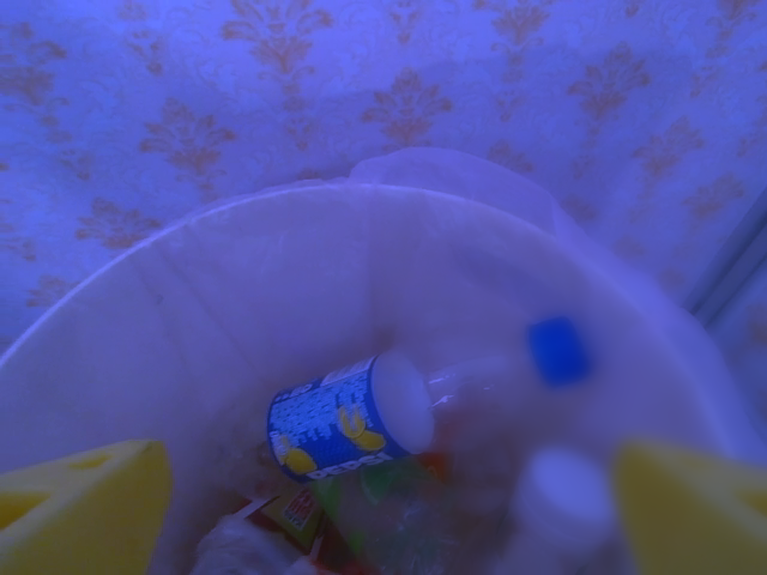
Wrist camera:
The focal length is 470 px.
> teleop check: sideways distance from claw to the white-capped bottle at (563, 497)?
Approximately 7 cm right.
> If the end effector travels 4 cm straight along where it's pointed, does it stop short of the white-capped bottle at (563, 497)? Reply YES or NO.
YES
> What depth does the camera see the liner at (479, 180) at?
About 22 cm.
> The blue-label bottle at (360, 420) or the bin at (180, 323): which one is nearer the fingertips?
Closest is the blue-label bottle.
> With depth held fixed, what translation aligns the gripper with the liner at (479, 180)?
Needs 4 cm right and 2 cm up to point at the liner at (479, 180).
